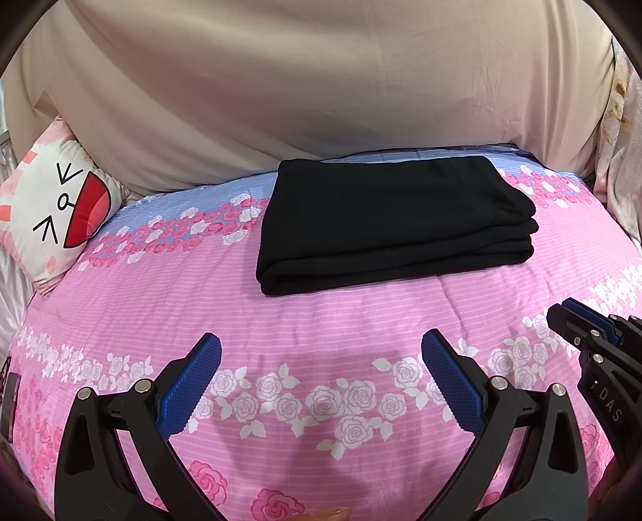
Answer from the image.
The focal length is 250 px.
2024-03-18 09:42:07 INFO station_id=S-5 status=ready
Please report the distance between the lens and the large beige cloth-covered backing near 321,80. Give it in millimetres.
roughly 272 mm
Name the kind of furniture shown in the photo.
A bed
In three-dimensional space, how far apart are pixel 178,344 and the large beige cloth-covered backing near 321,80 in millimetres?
roughly 363 mm
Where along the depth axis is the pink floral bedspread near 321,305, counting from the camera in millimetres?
roughly 222 mm
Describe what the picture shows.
A folded black cloth lies on a pink floral bedspread in front of a beige covered backing, with a cartoon-face cushion to the left and dark gripper jaws in the foreground.
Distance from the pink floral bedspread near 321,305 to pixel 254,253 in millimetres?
roughly 116 mm
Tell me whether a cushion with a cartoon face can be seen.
Yes, there is a cushion with a cartoon face on the left.
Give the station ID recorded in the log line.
S-5
